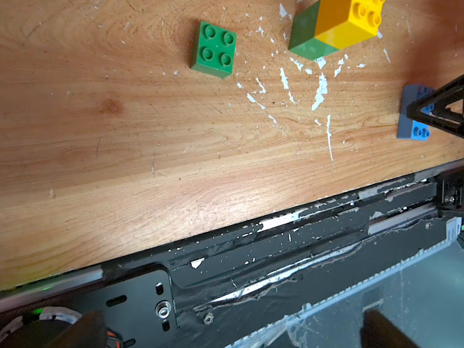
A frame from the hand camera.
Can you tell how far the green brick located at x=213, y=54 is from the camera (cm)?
20.7cm
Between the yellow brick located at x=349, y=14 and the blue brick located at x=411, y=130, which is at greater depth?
The blue brick
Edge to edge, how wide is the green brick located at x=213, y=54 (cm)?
3.4cm
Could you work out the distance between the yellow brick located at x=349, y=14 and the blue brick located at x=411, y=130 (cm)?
19.9cm
